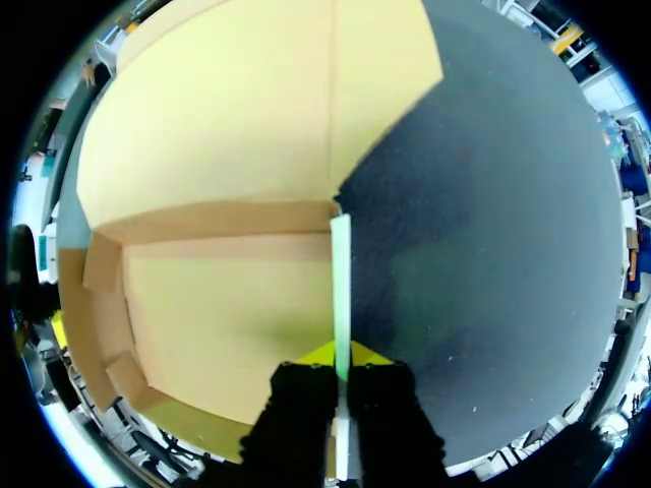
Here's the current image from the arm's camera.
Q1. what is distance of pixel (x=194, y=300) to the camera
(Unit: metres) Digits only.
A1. 0.109

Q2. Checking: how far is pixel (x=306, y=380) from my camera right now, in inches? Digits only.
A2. 2.6

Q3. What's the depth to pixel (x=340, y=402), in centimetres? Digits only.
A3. 7.8

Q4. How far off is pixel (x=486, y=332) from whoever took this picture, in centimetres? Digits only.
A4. 10.5

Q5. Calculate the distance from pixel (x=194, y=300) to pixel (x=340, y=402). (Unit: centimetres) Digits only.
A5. 10.3

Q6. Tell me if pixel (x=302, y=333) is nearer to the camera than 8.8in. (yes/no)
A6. yes

